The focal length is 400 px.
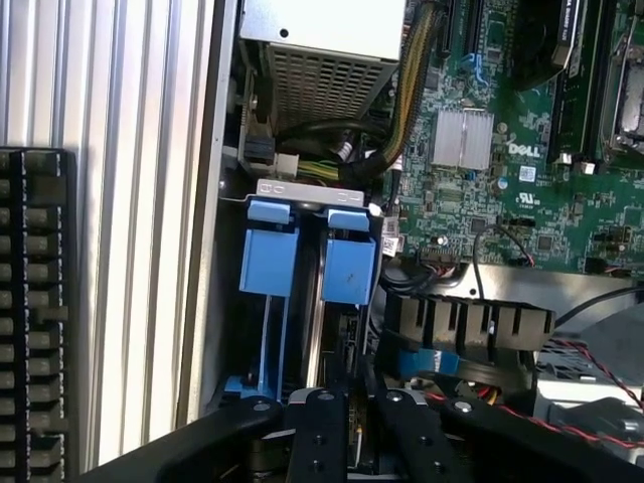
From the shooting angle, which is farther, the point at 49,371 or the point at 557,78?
the point at 557,78

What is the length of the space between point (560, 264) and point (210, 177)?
297mm

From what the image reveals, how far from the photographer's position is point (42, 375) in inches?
11.18

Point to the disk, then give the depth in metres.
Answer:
[346, 270], 0.166 metres

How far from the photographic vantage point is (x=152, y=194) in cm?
31.6

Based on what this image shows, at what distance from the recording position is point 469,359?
0.24m

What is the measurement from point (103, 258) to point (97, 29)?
0.18 meters

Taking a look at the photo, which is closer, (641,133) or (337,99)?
(337,99)

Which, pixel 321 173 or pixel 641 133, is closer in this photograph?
pixel 321 173

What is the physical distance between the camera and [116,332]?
0.32m

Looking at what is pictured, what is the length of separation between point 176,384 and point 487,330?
242 millimetres

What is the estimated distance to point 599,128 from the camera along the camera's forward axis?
1.028 feet

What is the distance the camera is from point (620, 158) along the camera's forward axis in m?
0.32

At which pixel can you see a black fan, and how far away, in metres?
(468, 321), 0.238 metres

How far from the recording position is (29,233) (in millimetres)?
276

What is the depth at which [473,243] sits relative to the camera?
1.031ft

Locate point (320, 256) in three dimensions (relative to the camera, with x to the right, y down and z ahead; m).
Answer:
(0.000, 0.005, 0.180)

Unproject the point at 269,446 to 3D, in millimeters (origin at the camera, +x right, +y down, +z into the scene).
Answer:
(-13, 49, 96)

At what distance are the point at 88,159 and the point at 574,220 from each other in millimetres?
392
